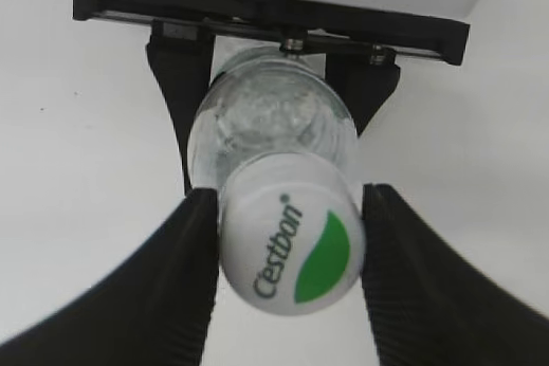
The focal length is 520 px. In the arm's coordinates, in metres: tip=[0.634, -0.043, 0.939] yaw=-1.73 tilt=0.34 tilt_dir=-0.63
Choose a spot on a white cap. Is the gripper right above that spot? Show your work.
White cap: at (292, 241)
Spot straight below the gripper: (291, 225)
Gap right in the picture ≈ -0.004 m
Gap up in the picture ≈ 0.004 m
Picture right, in the arm's axes = (cos(yaw), sin(yaw)) = (cos(-1.73), sin(-1.73)) = (-0.159, -0.987)
Picture up, in the arm's axes = (-sin(yaw), cos(yaw)) = (0.987, -0.159)
Move = gap right * picture right + gap up * picture up = -0.004 * (-0.159, -0.987) + 0.004 * (0.987, -0.159) = (0.005, 0.003) m
New position = tip + move = (0.634, -0.043) + (0.005, 0.003) = (0.639, -0.040) m
Length of the move = sqrt(0.005^2 + 0.003^2) = 0.006 m
Lined up (within 0.02 m)? 0.006 < 0.02, so yes
